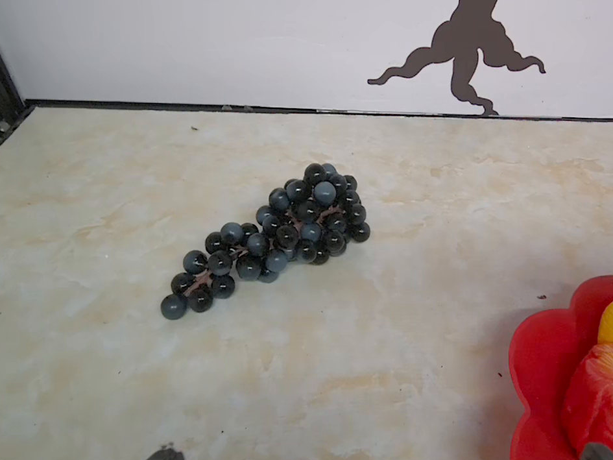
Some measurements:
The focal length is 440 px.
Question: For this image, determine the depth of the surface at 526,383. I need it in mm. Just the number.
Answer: 253

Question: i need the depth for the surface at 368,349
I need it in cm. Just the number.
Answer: 32.4

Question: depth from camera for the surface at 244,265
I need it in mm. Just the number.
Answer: 349

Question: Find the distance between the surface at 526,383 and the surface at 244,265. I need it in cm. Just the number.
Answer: 21.6

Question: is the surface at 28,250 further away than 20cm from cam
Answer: yes

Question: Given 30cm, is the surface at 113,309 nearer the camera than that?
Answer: no

